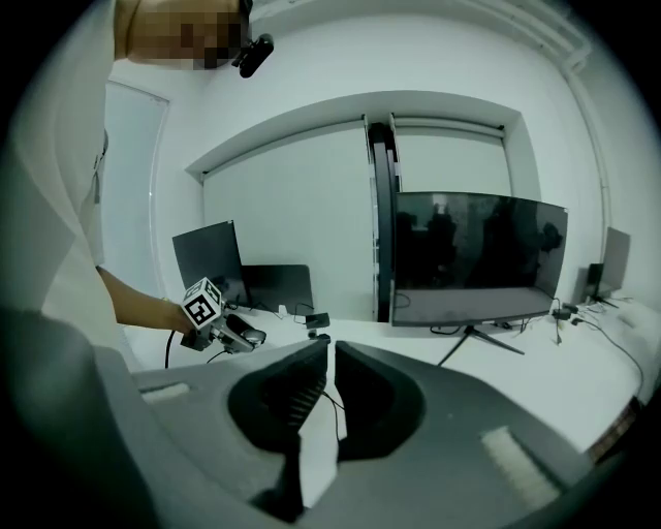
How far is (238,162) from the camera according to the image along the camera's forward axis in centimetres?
86.5

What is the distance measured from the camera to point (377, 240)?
0.793 metres

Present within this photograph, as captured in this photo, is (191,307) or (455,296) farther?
(455,296)

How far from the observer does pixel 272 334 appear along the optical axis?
580mm

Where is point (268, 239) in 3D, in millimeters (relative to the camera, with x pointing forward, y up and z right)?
(903, 147, -388)

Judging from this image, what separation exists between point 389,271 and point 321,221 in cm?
46.3

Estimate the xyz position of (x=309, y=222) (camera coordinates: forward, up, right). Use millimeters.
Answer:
(820, 219, -121)

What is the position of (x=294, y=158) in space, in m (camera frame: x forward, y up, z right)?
(0.770, 0.591, -0.208)

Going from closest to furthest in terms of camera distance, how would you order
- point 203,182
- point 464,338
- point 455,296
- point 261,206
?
1. point 455,296
2. point 464,338
3. point 261,206
4. point 203,182

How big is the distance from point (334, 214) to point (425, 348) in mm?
703

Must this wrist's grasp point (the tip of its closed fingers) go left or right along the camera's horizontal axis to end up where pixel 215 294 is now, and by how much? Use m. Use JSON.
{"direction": "left", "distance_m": 0.261}

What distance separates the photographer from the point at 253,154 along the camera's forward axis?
2.712 ft

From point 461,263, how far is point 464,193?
0.176 m

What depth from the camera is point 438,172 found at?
25.56 inches

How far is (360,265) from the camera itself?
0.795 metres

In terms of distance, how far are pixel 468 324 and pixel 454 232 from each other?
0.933 feet

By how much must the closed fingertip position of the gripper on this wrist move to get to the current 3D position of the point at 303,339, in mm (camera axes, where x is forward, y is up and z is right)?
(438, -233, -100)

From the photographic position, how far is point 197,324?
0.255 m

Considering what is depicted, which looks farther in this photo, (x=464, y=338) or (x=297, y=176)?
(x=297, y=176)

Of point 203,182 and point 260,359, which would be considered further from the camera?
point 203,182

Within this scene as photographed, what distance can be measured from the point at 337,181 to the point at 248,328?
745mm

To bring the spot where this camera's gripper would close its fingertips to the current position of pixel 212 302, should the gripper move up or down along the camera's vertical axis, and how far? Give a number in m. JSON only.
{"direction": "down", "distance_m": 0.029}

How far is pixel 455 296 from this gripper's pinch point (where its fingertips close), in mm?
430

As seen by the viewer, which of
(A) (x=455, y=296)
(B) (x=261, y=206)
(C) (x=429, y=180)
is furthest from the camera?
(B) (x=261, y=206)

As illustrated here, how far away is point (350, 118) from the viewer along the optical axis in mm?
657

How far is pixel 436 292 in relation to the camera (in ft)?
1.217

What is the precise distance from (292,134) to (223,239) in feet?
2.342
